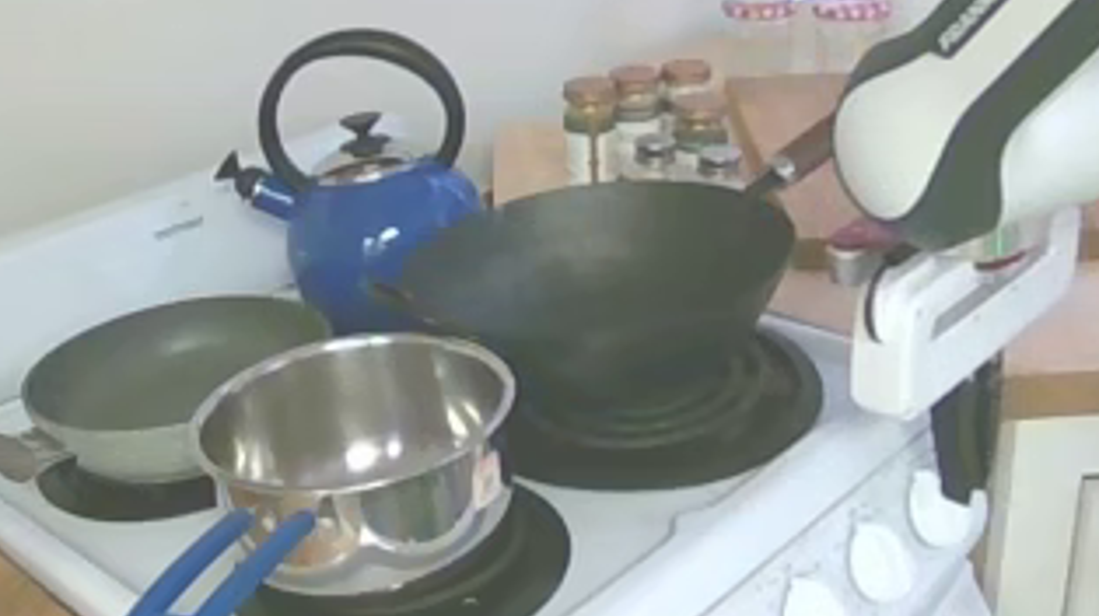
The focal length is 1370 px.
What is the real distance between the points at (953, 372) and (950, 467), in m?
0.10
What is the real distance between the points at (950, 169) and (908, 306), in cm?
14.5
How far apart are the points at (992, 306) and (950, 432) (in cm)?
8.7
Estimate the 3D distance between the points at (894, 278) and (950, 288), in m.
0.04
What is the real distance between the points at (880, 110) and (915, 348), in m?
0.17
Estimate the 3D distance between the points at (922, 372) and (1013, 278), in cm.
10.4
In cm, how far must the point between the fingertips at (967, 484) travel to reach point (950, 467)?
2.0
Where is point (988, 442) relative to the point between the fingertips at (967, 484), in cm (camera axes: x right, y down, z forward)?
0.7, -2.8, -1.6
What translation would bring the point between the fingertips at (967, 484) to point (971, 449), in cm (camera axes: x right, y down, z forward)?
-0.8, -2.6, -2.9
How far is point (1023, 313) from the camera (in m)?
0.81
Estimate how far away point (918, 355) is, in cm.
73.5
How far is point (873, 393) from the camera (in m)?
0.74
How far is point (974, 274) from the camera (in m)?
0.76
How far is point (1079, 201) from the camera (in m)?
0.64
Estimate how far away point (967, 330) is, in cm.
76.8
